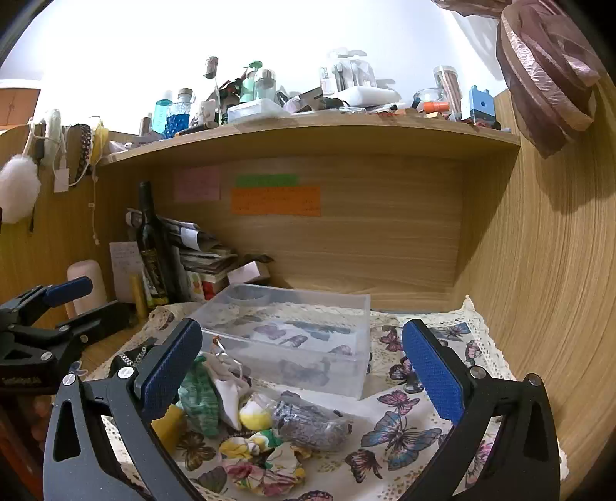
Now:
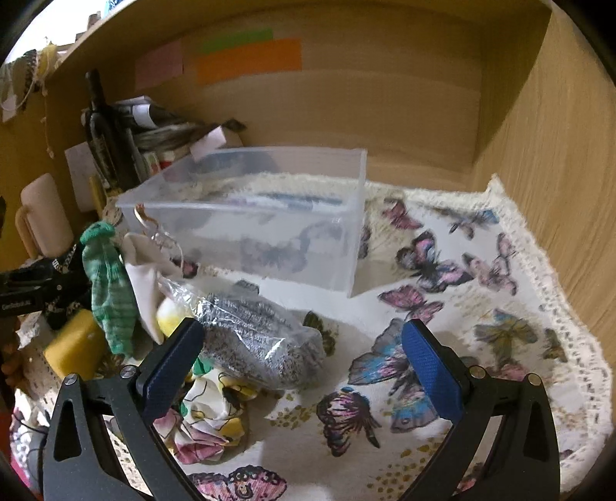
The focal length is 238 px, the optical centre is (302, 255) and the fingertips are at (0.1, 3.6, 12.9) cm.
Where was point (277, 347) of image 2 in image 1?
[328, 427]
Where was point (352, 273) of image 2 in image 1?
[360, 386]
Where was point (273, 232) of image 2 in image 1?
[303, 357]
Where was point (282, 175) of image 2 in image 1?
[302, 305]
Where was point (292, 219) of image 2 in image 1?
[315, 347]
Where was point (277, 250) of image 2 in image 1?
[307, 370]
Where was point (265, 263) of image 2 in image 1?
[300, 378]
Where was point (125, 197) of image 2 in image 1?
[176, 309]
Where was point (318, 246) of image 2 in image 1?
[336, 367]
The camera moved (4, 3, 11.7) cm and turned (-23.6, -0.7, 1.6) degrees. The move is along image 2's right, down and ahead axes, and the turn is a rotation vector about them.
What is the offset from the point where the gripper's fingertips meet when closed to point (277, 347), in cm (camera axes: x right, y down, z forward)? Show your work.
In image 1: (328, 427)
Lens distortion: too large to triangulate
Depth ≈ 10.6 cm
Right of the camera ≈ -1.2 cm
Down from the camera ≈ 4.3 cm
From the fingertips = (right, down, depth) - fingertips = (-1.2, 4.3, 10.6) - (0.1, 3.6, 12.9) = (-1.3, 0.7, -2.3) cm
If I closed now, would that point be between the fingertips? yes
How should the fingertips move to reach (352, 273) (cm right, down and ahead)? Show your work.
In image 1: (360, 386)
Lens distortion: too large to triangulate
Depth ≈ 17.8 cm
Right of the camera = (x - centre x) · depth / focal length = (352 - 302) · 17.8 / 238 = 3.7 cm
Down from the camera = (y - centre y) · depth / focal length = (273 - 255) · 17.8 / 238 = 1.3 cm
From the fingertips = (right, down, depth) - fingertips = (3.7, 1.3, 17.8) - (0.1, 3.6, 12.9) = (3.6, -2.3, 4.9) cm
If I closed now, would that point be between the fingertips? no
